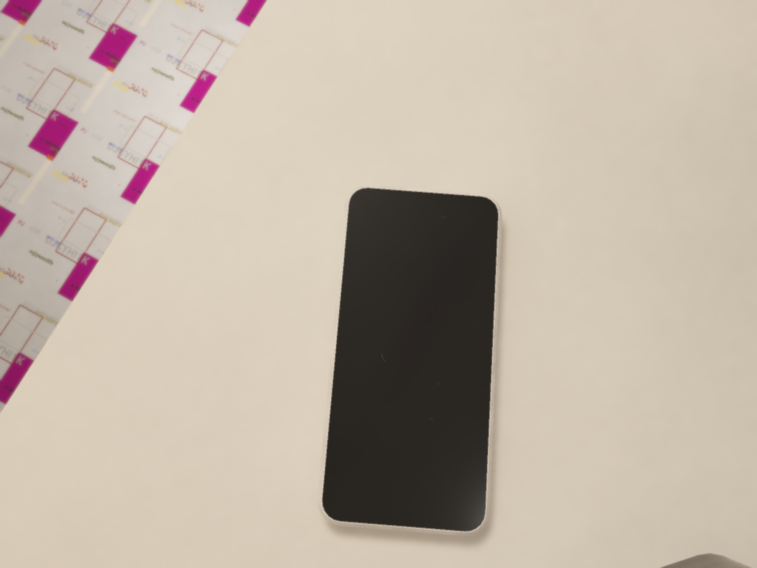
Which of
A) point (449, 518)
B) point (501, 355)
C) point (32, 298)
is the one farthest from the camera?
point (32, 298)

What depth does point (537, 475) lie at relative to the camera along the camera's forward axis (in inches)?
10.71

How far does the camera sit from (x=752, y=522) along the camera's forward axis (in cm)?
26.9

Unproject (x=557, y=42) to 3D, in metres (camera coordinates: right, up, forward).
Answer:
(0.086, 0.116, 0.311)

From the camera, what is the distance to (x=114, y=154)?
1004 millimetres

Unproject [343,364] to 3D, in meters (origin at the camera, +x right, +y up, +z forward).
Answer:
(-0.015, -0.034, 0.273)

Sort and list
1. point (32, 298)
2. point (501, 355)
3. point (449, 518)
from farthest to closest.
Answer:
point (32, 298) > point (501, 355) > point (449, 518)

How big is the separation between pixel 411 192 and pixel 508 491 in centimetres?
13.4

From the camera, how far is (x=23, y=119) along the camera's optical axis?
1015 mm

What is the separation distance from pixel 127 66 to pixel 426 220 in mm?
915

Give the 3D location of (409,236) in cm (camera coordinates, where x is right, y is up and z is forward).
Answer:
(1.4, 2.1, 28.3)

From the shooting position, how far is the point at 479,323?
276 millimetres

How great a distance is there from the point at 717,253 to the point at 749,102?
0.08 m

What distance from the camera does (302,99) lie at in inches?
11.99

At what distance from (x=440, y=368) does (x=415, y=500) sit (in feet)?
0.18

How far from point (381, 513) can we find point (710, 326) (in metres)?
0.16

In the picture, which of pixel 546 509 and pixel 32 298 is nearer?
pixel 546 509

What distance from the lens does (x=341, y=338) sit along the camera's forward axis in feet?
0.90

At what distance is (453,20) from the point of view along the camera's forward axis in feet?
1.03

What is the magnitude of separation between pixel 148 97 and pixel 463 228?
2.893 ft

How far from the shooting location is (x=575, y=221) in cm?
29.3

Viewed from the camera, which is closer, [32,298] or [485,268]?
[485,268]
